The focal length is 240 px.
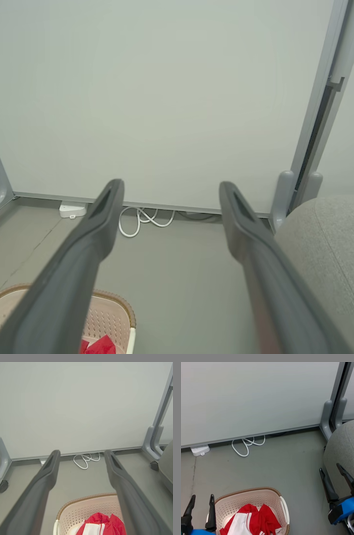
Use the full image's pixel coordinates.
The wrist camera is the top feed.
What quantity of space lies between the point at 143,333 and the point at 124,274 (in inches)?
6.78

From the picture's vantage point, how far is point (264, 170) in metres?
0.707

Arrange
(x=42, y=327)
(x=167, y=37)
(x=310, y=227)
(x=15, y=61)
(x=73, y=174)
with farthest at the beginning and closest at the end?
(x=73, y=174)
(x=15, y=61)
(x=167, y=37)
(x=310, y=227)
(x=42, y=327)

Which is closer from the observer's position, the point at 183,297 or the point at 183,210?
the point at 183,297

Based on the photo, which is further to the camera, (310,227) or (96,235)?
(310,227)

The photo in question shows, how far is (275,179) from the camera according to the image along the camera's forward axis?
0.719 m

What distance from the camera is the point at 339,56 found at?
54.0 centimetres

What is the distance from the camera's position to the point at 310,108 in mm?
602

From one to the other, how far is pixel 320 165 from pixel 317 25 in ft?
1.170

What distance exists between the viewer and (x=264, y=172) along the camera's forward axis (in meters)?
0.709

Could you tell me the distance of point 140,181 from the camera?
2.549 feet

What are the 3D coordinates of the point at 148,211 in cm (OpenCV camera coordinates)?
(-10.7, 13.0, 90.0)

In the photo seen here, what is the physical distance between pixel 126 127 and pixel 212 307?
20.84 inches

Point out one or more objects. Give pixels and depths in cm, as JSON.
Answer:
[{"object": "basket", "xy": [106, 315], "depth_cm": 46.6}]

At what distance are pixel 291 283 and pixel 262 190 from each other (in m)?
0.718

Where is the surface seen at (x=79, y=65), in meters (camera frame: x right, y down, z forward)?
(-0.252, -0.289, 0.613)

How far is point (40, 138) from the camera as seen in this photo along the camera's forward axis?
2.427ft

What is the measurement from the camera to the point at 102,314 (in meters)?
0.469
